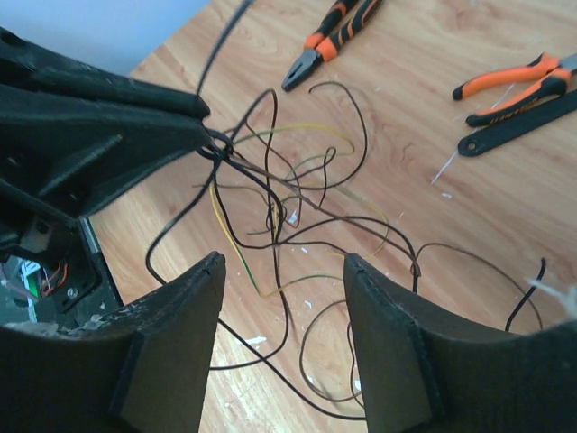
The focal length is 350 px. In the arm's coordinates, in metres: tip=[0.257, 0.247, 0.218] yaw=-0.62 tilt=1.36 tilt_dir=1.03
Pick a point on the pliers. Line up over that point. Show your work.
Pliers: pixel (323, 45)
Spot straight below the gripper: (356, 332)
Offset right in the image: about -0.006 m
Offset up in the image: about 0.364 m
Image right, in the arm's axes = (cos(yaw), sin(yaw)) = (cos(-0.62), sin(-0.62)) = (0.814, -0.581)
Image up, in the arm's axes = (-sin(yaw), cos(yaw)) = (0.581, 0.814)
Move = offset right * image right + offset up * image up = -0.006 * (0.814, -0.581) + 0.364 * (0.581, 0.814) = (0.207, 0.300) m
Goal = tip + move = (0.257, 0.247) + (0.207, 0.300) = (0.464, 0.547) m
Distance to move = sqrt(0.207^2 + 0.300^2) = 0.364 m
Lined up before the move (within 0.02 m)? 0.364 >= 0.02, so no
